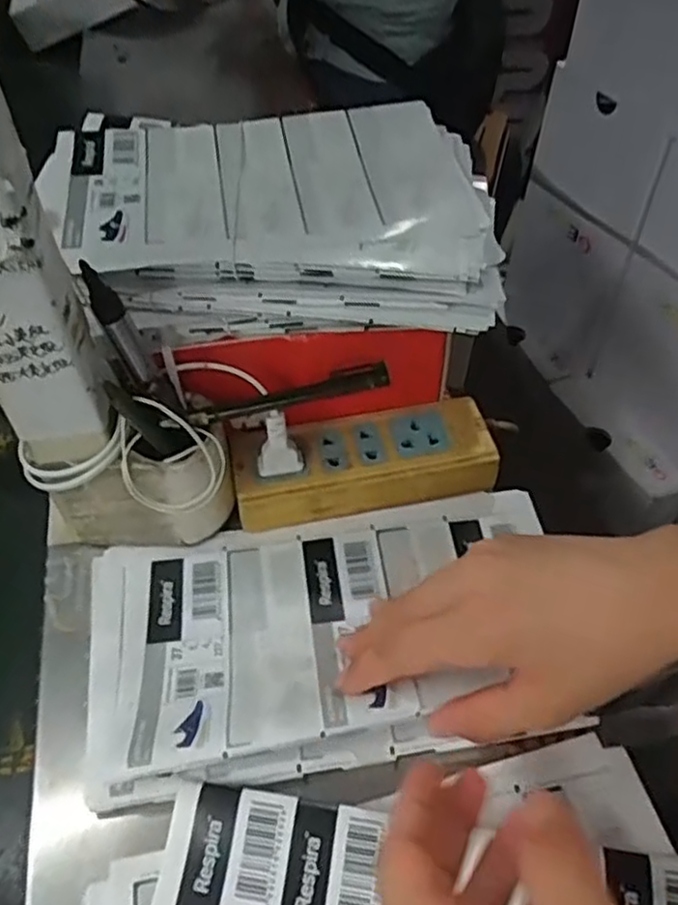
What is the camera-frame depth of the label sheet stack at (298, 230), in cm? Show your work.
Edges: (47, 216), (493, 216)
Real size across the line of sight ~ 26.5 cm
Apparent size = 493 - 47 = 446 px
Focal length ~ 710 px
Depth = focal length * real size / apparent size = 710 * 26.5 / 446 = 42.2 cm
